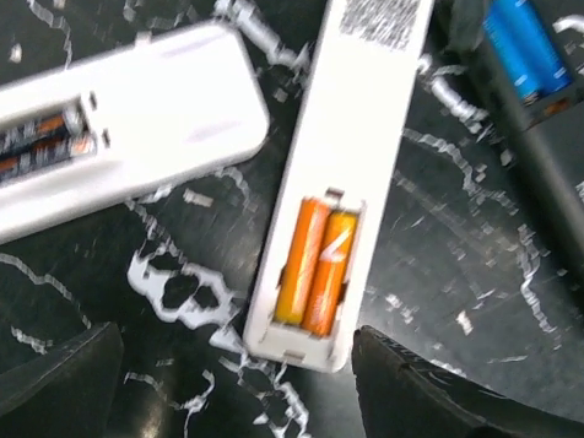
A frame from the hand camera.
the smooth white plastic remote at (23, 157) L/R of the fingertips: Left
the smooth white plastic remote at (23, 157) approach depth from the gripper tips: 54 mm
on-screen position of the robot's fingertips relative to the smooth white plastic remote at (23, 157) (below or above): Below
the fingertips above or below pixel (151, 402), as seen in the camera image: Above
